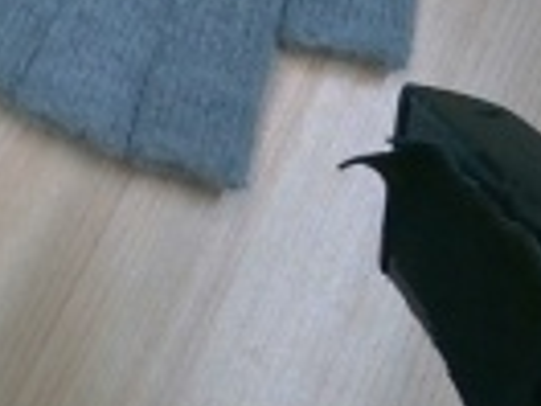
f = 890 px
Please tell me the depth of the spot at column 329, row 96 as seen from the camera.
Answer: About 0.197 metres.
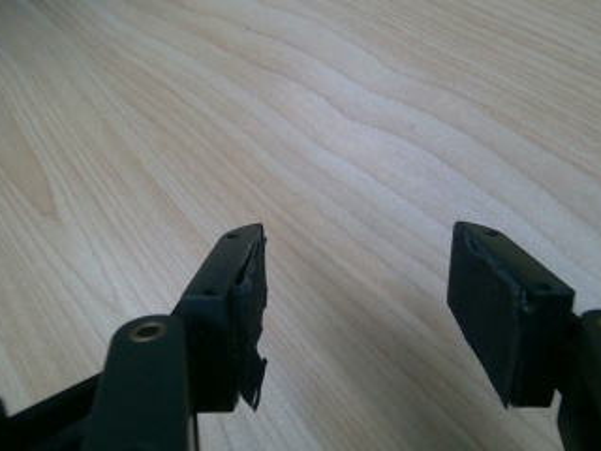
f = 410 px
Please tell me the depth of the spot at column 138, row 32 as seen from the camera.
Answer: About 0.198 metres.
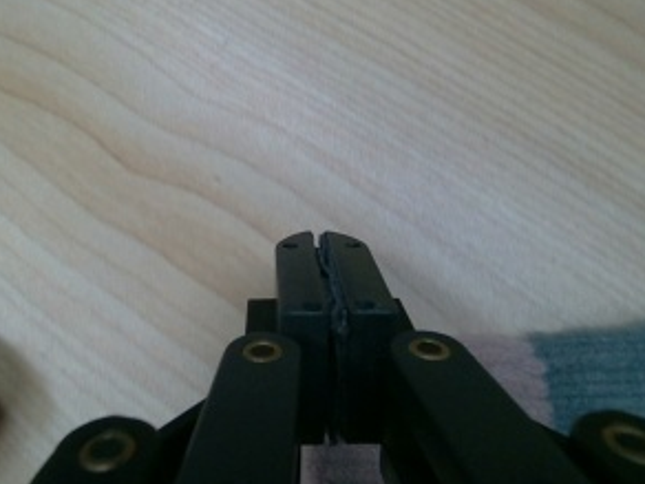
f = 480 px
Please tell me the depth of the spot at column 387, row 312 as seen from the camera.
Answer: About 0.076 metres.
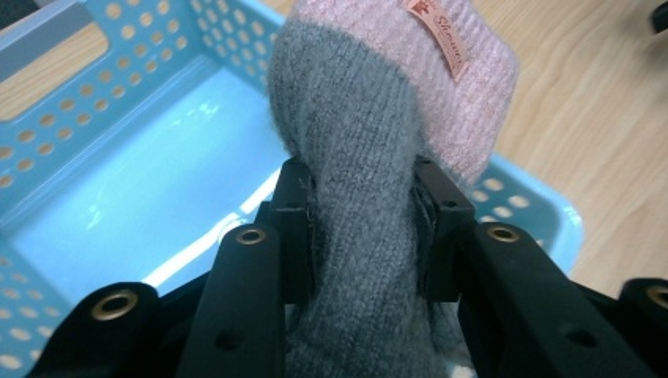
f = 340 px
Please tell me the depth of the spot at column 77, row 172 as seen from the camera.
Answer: About 0.243 metres.
